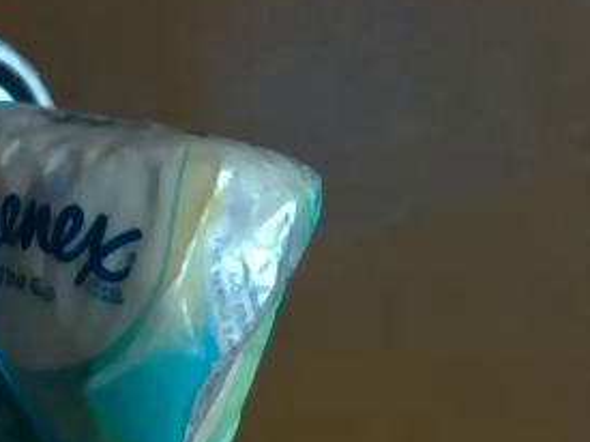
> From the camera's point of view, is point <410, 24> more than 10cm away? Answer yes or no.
yes
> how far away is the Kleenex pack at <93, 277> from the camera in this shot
Estimated at 6.8cm.
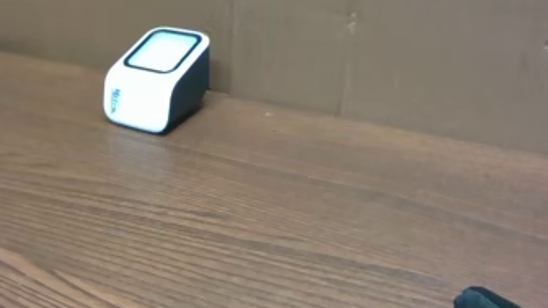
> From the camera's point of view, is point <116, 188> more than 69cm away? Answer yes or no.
no
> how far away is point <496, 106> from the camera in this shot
Estimated at 59.9cm.
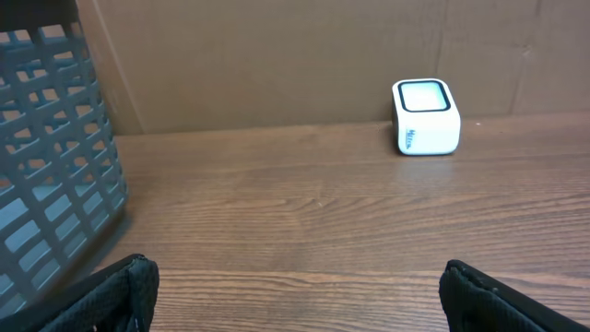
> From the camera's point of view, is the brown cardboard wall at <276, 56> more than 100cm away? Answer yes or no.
no
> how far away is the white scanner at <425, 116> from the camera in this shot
Estimated at 44.6cm.
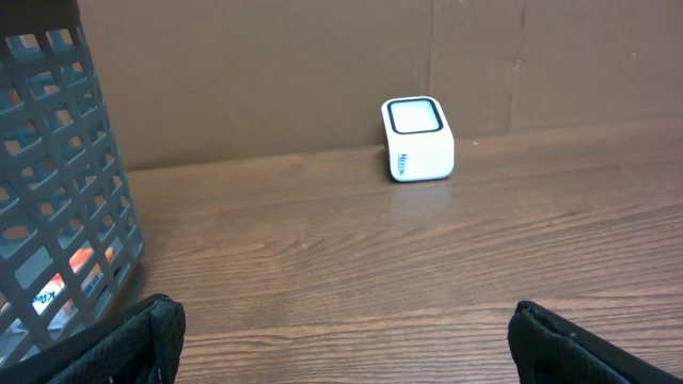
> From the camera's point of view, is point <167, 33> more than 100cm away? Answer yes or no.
no
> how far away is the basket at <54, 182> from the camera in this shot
Estimated at 22.4cm.
